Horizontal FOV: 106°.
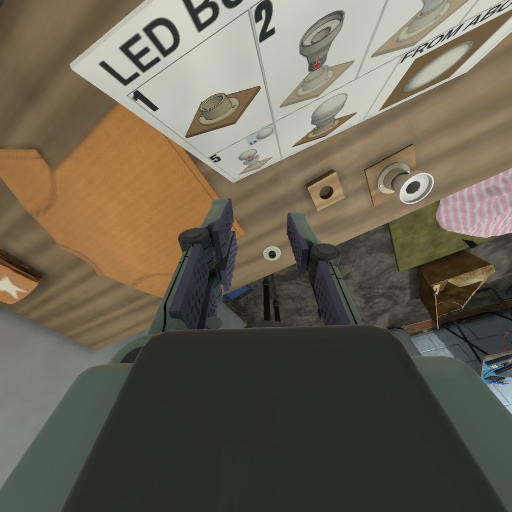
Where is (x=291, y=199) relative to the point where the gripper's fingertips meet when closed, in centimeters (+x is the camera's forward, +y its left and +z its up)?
(29.9, -7.6, 11.4)

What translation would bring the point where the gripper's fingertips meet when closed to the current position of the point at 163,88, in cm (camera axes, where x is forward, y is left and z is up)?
(1.5, 7.5, 11.5)

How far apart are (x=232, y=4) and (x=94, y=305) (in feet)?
2.708

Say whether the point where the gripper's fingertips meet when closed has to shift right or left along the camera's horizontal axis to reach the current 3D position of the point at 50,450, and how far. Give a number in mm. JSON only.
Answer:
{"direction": "left", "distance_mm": 37}

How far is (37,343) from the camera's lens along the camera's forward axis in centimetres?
69.8

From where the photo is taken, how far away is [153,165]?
0.387 metres

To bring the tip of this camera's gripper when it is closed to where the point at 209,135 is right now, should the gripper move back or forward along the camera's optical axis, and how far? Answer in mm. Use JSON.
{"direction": "forward", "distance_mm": 90}

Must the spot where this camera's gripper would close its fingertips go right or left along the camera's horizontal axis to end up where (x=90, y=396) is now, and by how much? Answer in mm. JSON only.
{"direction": "left", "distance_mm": 35}

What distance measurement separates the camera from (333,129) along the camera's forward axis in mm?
329

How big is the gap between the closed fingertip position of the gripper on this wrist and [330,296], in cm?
6.9

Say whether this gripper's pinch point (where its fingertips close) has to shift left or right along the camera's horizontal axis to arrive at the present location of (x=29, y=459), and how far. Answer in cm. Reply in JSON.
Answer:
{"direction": "left", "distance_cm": 3.9}

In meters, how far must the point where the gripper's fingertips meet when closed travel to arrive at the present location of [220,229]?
0.038

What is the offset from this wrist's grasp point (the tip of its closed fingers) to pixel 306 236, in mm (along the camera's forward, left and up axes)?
(-22, -25, -2)

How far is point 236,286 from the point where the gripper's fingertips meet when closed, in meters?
0.480

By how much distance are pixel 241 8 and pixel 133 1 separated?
30.1cm

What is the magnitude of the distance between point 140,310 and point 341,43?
0.788m

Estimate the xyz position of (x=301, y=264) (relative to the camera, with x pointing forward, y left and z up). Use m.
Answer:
(0.109, -0.026, -0.005)

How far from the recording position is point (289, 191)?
16.55 inches

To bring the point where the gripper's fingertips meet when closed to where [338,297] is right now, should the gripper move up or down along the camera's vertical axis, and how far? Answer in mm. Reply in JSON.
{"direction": "down", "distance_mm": 30}

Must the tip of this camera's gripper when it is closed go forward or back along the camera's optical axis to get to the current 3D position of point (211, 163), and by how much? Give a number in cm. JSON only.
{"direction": "forward", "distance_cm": 15.7}
